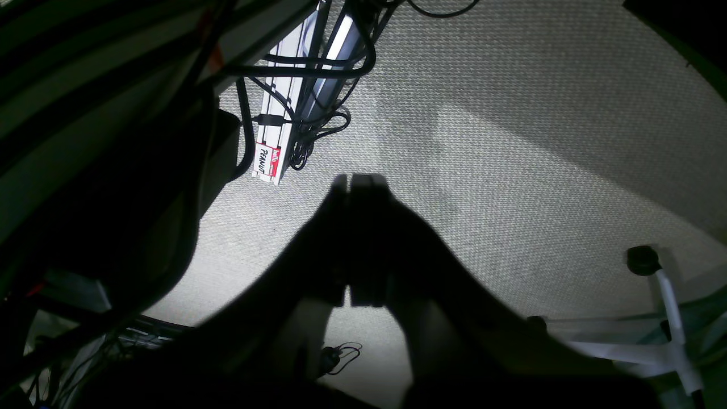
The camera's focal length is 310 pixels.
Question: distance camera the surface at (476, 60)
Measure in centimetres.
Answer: 45.6 cm

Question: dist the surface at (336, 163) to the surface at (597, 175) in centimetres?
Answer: 48.2 cm

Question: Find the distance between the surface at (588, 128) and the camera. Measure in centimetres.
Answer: 51.0 cm

